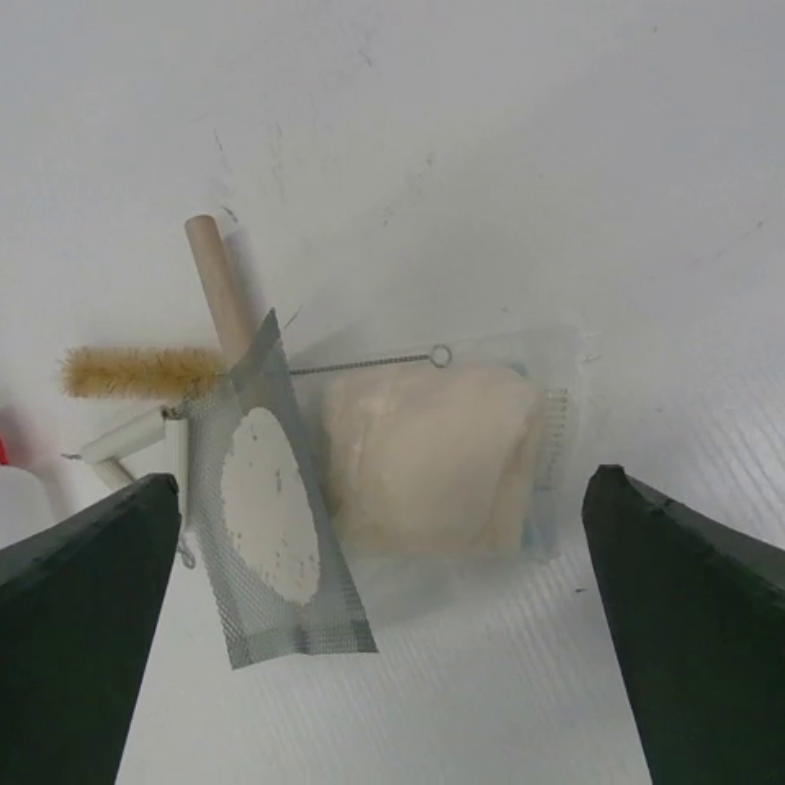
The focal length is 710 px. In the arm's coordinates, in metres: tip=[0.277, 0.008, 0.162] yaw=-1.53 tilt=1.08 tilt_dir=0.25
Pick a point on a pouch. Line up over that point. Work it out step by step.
Pouch: pixel (429, 460)
Going straight down, the gripper lands at: (516, 496)
Offset right in the image ≈ -0.034 m
Offset up in the image ≈ 0.014 m
Image right, in the arm's axes = (cos(yaw), sin(yaw)) = (cos(-1.53), sin(-1.53)) = (0.041, -0.999)
Image up, in the arm's axes = (-sin(yaw), cos(yaw)) = (0.999, 0.041)
Move = offset right × image right + offset up × image up = -0.034 × (0.041, -0.999) + 0.014 × (0.999, 0.041) = (0.013, 0.035) m
New position = tip + move = (0.277, 0.008) + (0.013, 0.035) = (0.290, 0.043) m
Length of the move = √(0.013² + 0.035²) = 0.037 m
Lined up already (within 0.02 m)? 0.037 ≥ 0.02, so no
